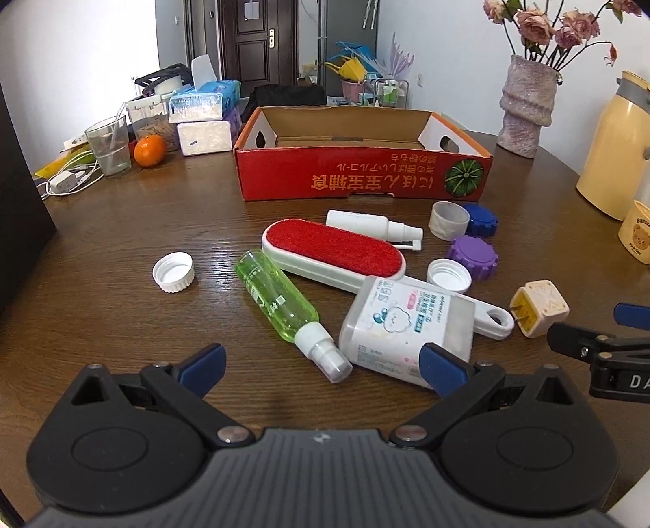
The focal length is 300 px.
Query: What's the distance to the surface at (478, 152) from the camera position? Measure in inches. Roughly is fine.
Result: 14 inches.
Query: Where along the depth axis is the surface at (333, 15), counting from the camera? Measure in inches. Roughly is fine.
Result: 84 inches.
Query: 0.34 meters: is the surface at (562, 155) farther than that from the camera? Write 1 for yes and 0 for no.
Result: 1
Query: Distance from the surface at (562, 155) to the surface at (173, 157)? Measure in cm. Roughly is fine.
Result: 104 centimeters.
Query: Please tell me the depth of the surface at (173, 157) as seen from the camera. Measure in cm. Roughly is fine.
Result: 49 centimeters.
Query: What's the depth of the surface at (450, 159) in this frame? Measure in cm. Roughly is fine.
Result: 34 centimeters.
